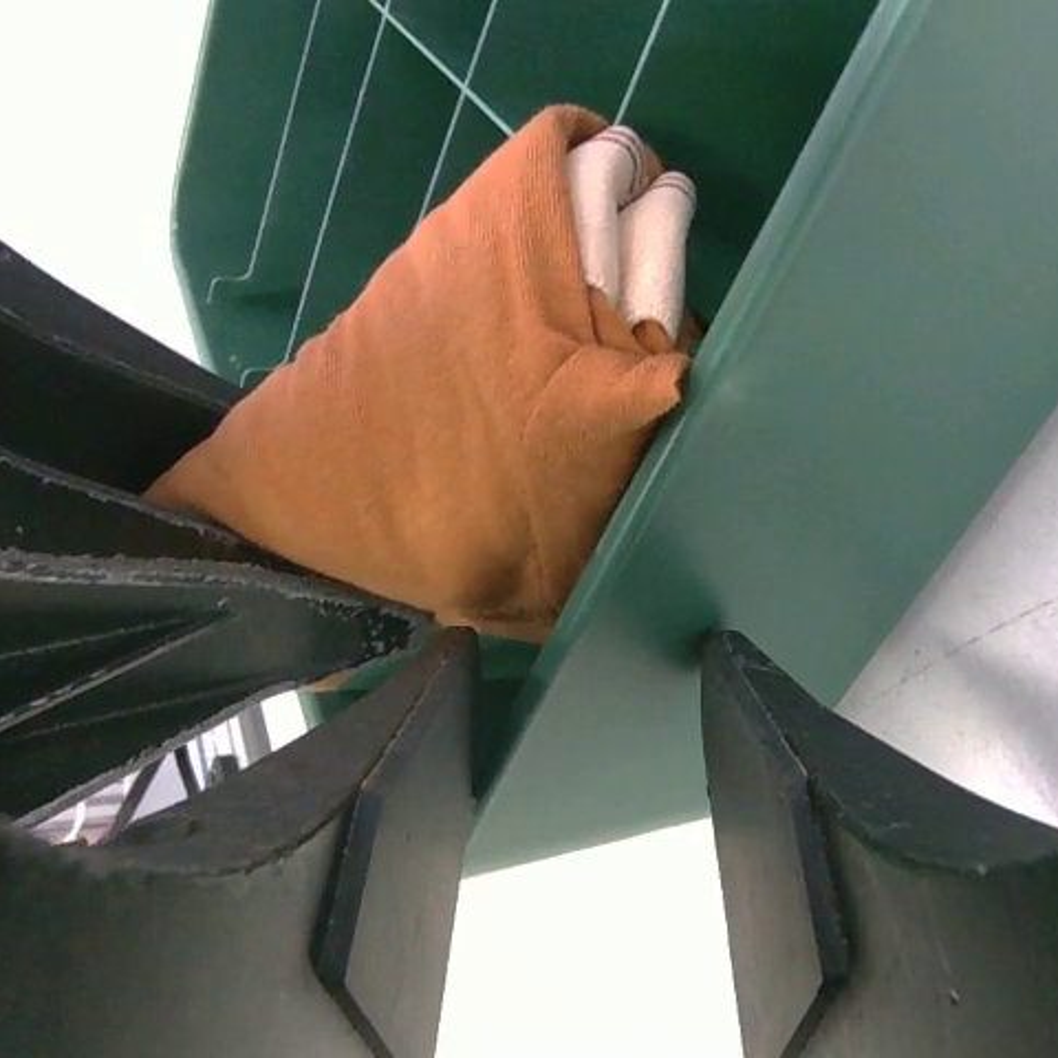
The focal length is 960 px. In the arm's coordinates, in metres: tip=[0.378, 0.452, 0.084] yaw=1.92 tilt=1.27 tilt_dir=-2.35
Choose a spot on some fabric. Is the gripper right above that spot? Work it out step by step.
Fabric: at (424, 457)
Spot straight below the gripper: (588, 645)
Gap right in the image ≈ 0.015 m, ignoring height (the point only appears left of the landing spot because of the viewpoint)
Gap up in the image ≈ 0.022 m
Image right, in the arm's axes = (cos(yaw), sin(yaw)) = (cos(1.92), sin(1.92)) = (-0.342, 0.940)
Image up, in the arm's axes = (-sin(yaw), cos(yaw)) = (-0.940, -0.342)
Move = gap right × image right + gap up × image up = 0.015 × (-0.342, 0.940) + 0.022 × (-0.940, -0.342) = (-0.026, 0.007) m
Target = tip + move = (0.378, 0.452) + (-0.026, 0.007) = (0.352, 0.459) m
Length of the move = √((-0.026)² + 0.007²) = 0.027 m
Lined up (within 0.02 m)? 0.027 ≥ 0.02, so no
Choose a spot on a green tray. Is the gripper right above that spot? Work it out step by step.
Green tray: at (955, 155)
Spot straight below the gripper: (588, 645)
Gap right in the image ≈ 0.068 m
Gap up in the image ≈ 0.051 m
Image right, in the arm's axes = (cos(yaw), sin(yaw)) = (cos(1.92), sin(1.92)) = (-0.342, 0.940)
Image up, in the arm's axes = (-sin(yaw), cos(yaw)) = (-0.940, -0.342)
Move = gap right × image right + gap up × image up = 0.068 × (-0.342, 0.940) + 0.051 × (-0.940, -0.342) = (-0.071, 0.046) m
Target = tip + move = (0.378, 0.452) + (-0.071, 0.046) = (0.307, 0.498) m
Length of the move = √((-0.071)² + 0.046²) = 0.085 m
Lined up (within 0.02 m)? 0.085 ≥ 0.02, so no
